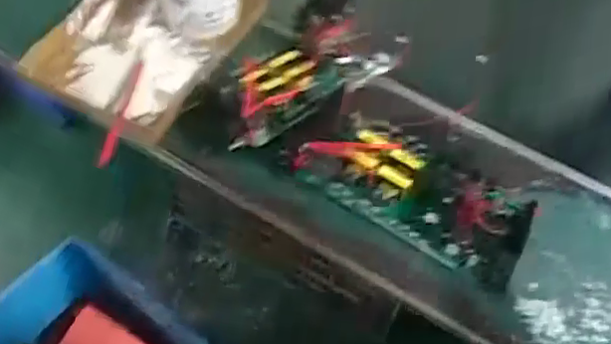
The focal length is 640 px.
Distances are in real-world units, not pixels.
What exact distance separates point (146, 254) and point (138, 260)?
0.130ft

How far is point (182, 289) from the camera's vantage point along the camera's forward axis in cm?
153.1

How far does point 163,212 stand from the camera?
165.7 cm

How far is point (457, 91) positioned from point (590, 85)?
313mm

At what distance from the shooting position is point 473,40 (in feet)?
3.299

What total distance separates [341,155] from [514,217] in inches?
8.90

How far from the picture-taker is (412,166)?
2.631ft

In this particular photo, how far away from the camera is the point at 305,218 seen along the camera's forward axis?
0.797 metres

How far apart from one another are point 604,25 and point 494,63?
0.230 meters

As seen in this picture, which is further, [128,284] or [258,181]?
[128,284]

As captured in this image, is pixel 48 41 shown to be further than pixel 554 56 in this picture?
No

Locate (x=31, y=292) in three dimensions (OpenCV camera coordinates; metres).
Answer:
(-0.578, 0.255, 1.352)

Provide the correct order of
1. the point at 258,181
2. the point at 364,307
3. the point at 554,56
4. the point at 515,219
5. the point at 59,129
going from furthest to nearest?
the point at 59,129 → the point at 364,307 → the point at 554,56 → the point at 258,181 → the point at 515,219

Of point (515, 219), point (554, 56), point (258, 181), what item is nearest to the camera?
point (515, 219)

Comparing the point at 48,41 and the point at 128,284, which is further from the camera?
the point at 128,284

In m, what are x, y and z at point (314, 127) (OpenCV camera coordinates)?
(0.013, -0.059, 0.861)

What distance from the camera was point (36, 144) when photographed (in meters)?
1.585

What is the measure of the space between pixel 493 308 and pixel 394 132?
0.251 meters

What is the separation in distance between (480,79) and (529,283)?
472 mm

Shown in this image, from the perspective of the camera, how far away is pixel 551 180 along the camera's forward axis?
83.3cm

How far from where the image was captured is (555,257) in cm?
77.5

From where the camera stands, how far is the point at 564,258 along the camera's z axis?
0.776 m

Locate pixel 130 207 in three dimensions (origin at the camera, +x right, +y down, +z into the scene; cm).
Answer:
(-45.5, 9.2, 167.2)
